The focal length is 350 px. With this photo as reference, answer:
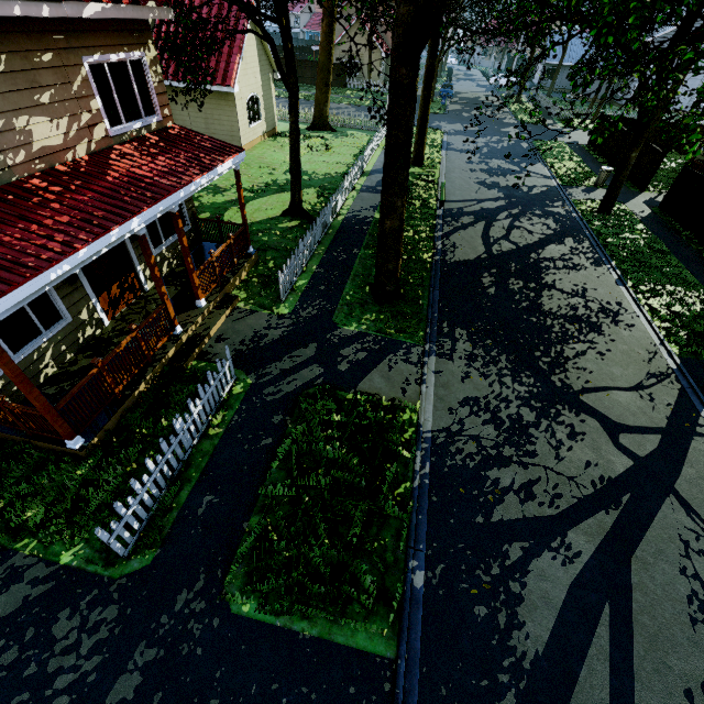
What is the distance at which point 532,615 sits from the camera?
5.50 m

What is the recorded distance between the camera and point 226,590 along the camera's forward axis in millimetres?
5418

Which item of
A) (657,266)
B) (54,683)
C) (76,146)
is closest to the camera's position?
(54,683)

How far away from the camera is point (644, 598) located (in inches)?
226

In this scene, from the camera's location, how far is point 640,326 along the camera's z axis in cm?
1126

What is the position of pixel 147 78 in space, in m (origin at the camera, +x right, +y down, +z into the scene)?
(-5.08, -6.81, 8.77)

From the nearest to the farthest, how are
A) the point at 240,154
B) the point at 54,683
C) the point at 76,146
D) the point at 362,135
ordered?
the point at 54,683 < the point at 76,146 < the point at 240,154 < the point at 362,135

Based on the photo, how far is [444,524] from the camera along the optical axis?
21.1 ft

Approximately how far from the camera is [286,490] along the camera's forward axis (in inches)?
255

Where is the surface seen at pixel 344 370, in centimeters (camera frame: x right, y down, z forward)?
(-18, 46, 895)

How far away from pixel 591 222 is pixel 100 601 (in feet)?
72.0

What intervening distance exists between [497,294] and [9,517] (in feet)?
43.5

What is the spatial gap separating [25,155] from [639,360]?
1508 cm

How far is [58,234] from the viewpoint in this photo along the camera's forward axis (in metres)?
5.67

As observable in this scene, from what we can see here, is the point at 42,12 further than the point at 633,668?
Yes

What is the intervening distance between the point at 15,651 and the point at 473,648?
6323 mm

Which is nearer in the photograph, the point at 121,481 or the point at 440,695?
the point at 440,695

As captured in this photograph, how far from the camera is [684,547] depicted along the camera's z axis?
6.38 metres

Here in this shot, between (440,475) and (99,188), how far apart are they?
879 cm

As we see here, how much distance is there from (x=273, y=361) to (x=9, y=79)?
22.5 feet

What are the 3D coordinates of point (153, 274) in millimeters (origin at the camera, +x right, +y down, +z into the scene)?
(-4321, -1688, 7660)

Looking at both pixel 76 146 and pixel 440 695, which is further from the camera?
pixel 76 146

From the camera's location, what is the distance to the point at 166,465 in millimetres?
6266
